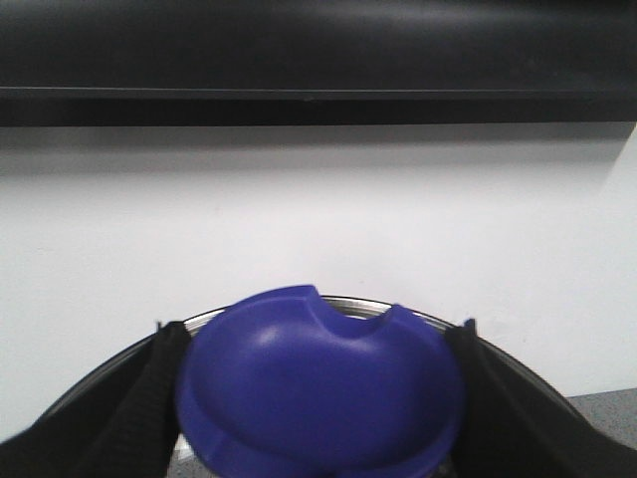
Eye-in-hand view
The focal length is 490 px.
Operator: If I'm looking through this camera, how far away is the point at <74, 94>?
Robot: around 27.6 centimetres
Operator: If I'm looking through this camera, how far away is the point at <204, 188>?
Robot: around 37.8 centimetres
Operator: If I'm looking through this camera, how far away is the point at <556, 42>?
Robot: around 35.6 centimetres
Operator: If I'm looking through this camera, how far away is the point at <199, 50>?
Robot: around 29.8 centimetres
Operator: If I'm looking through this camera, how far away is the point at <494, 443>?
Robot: around 8.4 centimetres
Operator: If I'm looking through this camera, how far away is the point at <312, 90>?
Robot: around 30.5 centimetres
